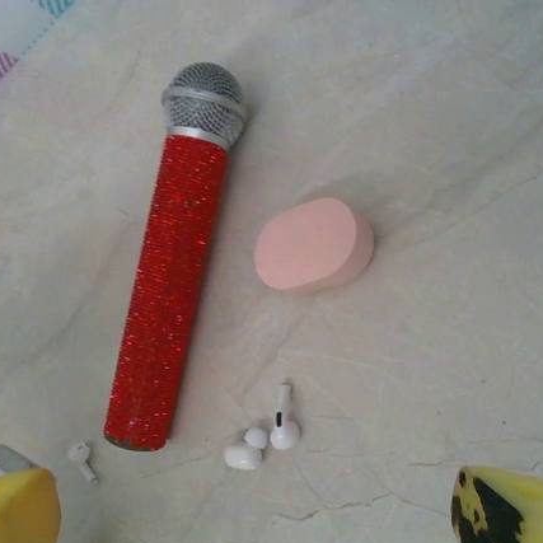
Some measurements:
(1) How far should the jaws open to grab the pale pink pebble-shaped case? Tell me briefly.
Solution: 42 mm
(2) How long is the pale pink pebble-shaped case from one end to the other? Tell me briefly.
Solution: It measures roughly 60 mm.
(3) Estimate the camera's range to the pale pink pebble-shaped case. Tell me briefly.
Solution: Approximately 238 mm.
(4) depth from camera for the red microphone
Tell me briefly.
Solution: Close to 278 mm.
